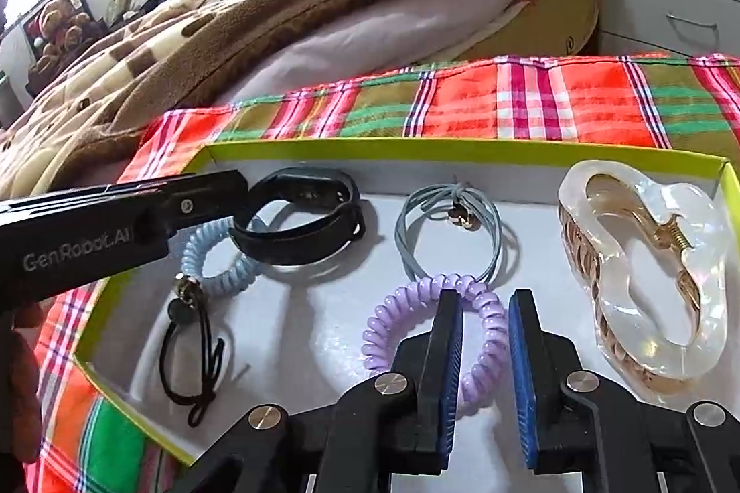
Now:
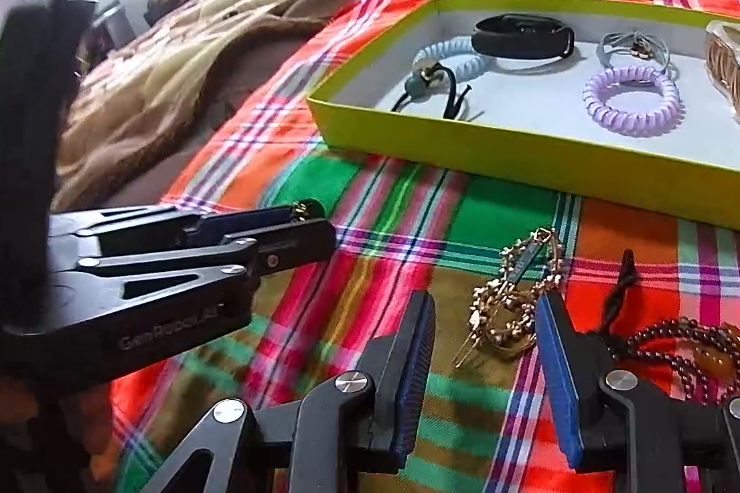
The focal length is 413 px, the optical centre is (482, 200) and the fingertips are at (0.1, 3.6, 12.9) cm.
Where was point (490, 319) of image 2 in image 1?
out of view
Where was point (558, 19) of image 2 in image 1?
[349, 173]
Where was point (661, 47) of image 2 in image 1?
[491, 213]
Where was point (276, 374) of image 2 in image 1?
out of view
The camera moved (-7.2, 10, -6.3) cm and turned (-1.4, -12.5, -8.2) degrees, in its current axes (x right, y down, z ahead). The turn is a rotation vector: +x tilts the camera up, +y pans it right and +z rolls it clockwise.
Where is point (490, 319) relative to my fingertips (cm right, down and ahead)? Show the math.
Match in image 1: out of view, so can't triangulate
Depth ≈ 14.1 cm
Right of the camera = (x − centre x) × depth / focal length = (490 − 482) × 14.1 / 413 = 0.3 cm
Down from the camera = (y − centre y) × depth / focal length = (319 − 200) × 14.1 / 413 = 4.1 cm
From the fingertips = (right, down, depth) − fingertips = (0.3, 4.1, 14.1) − (0.1, 3.6, 12.9) = (0.2, 0.5, 1.2) cm
Is that point where the fingertips would close? maybe
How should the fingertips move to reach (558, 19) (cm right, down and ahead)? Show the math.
Match in image 1: (349, 173)
Lens distortion: too large to triangulate
Depth ≈ 26.5 cm
Right of the camera ≈ 5.3 cm
Down from the camera ≈ -12.6 cm
From the fingertips = (right, down, depth) − fingertips = (5.3, -12.6, 26.5) − (0.1, 3.6, 12.9) = (5.2, -16.2, 13.6) cm
Is that point where the fingertips would close? no
